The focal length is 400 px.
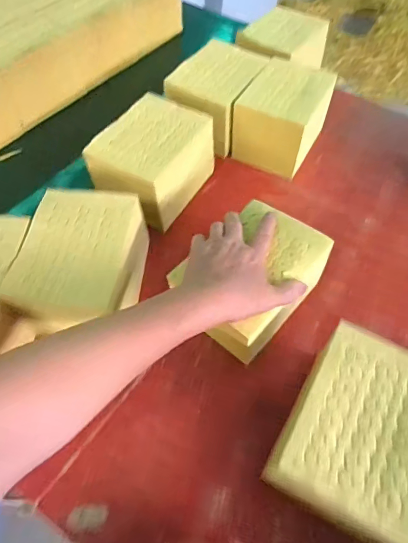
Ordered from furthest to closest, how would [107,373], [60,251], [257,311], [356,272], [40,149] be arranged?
[40,149] → [356,272] → [60,251] → [257,311] → [107,373]

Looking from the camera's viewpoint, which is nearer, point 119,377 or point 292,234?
point 119,377

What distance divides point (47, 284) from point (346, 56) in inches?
101.57

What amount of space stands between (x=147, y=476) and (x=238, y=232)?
0.286 metres

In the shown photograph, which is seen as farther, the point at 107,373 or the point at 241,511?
the point at 241,511

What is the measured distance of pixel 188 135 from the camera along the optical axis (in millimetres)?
579

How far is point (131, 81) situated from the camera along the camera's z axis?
791 millimetres

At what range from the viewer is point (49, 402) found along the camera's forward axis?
0.925 feet

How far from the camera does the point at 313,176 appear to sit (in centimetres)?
69.1

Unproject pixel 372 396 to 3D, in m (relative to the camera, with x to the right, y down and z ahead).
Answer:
(0.157, 0.116, 0.371)

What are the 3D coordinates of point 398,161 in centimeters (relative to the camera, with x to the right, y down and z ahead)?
(35.5, -20.2, 72.5)

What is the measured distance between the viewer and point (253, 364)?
492 millimetres

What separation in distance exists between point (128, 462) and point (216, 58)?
632 mm

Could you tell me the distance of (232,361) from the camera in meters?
0.495

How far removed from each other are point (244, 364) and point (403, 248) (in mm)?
317

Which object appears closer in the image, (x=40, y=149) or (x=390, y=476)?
(x=390, y=476)

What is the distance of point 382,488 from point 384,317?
0.867 feet

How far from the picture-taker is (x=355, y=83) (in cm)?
233.2

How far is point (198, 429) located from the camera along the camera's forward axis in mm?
452

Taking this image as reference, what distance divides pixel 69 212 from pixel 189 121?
237mm

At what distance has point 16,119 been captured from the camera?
2.268 ft

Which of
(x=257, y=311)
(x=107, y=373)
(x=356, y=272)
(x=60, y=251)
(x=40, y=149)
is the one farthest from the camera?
(x=40, y=149)

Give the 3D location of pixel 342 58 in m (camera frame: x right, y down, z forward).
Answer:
(0.832, -1.287, 2.392)
